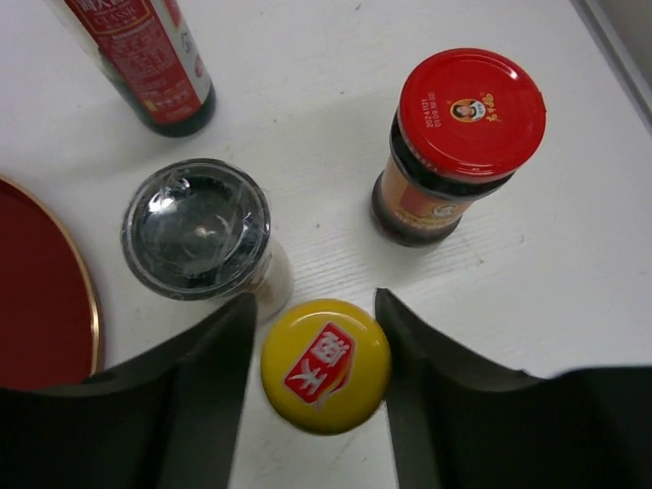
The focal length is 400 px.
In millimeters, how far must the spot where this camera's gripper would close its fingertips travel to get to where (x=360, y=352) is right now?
52

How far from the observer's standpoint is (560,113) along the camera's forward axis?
33.1 cm

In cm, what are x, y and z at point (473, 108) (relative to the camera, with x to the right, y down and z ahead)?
(6.4, -6.2, 17.6)

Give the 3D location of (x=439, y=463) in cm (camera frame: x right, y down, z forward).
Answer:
(1.8, 3.6, 6.6)

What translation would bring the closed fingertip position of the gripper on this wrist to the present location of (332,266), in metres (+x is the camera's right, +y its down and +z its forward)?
(0.009, -0.006, 0.146)

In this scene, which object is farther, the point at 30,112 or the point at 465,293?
the point at 30,112

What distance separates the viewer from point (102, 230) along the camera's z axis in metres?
0.299

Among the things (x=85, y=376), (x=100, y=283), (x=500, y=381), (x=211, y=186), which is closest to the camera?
(x=500, y=381)

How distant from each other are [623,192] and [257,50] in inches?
12.69

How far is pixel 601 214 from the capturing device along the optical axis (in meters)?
0.308

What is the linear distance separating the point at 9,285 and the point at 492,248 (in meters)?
0.354

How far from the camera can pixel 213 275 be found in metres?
0.163

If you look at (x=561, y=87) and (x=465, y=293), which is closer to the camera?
(x=465, y=293)

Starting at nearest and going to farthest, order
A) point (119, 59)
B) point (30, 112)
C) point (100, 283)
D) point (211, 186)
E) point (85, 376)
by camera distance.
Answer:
point (211, 186) < point (119, 59) < point (85, 376) < point (100, 283) < point (30, 112)

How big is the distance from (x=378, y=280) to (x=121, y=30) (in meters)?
0.220

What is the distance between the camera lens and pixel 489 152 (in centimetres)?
17.2

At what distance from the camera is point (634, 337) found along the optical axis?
0.933 feet

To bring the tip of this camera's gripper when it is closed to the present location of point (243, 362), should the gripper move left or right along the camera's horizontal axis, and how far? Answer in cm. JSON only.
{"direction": "left", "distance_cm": 2.2}

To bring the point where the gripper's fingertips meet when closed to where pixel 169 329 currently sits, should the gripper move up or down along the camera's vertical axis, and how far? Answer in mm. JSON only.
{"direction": "down", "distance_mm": 38}

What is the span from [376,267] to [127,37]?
8.31 inches

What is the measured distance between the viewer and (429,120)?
175mm

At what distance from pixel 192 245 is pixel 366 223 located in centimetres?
16.4

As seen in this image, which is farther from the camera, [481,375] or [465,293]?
[465,293]

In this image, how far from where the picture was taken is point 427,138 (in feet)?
0.568

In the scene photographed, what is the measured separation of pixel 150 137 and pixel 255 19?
0.461 ft

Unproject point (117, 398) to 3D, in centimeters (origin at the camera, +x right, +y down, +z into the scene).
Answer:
(-2.9, 2.1, 5.5)

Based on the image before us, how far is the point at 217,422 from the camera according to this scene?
9.9 centimetres
